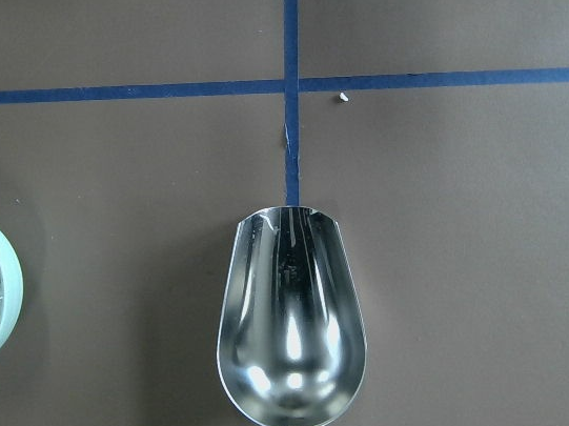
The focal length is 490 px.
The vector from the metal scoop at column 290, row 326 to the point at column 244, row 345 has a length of 1.3 inches.
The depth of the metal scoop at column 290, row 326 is 13.1 inches.
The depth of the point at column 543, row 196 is 13.7 inches.
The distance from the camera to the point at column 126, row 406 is 14.3 inches.
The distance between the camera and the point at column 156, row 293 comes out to 14.3 inches.
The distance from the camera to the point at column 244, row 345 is 13.0 inches.
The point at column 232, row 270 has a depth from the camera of 13.4 inches.
